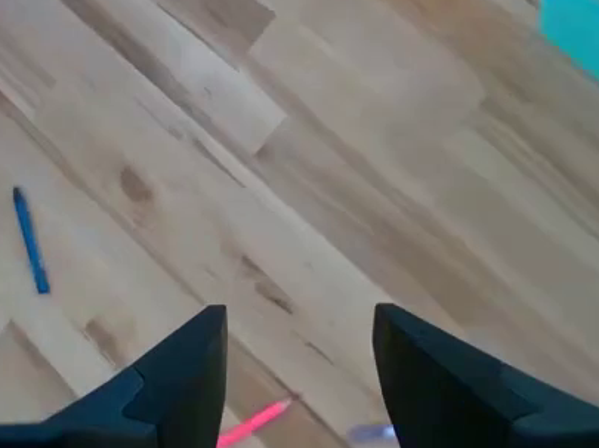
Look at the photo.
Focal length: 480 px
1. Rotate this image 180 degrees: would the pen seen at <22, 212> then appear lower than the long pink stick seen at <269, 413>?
yes
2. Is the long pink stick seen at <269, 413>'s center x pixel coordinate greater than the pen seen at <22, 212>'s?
yes
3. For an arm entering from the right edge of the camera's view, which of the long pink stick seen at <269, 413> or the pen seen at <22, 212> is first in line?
the long pink stick
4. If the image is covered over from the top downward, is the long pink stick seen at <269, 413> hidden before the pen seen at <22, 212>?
no
